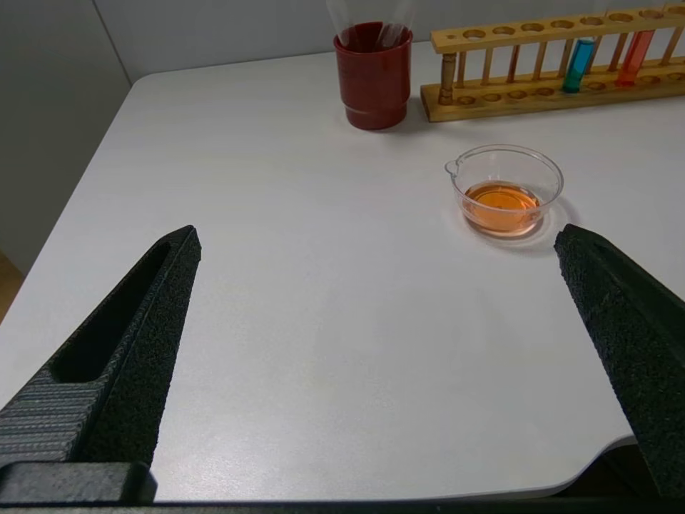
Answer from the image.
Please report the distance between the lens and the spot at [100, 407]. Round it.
roughly 7 cm
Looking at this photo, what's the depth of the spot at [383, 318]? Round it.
roughly 34 cm
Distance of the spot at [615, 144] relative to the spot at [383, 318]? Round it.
roughly 31 cm
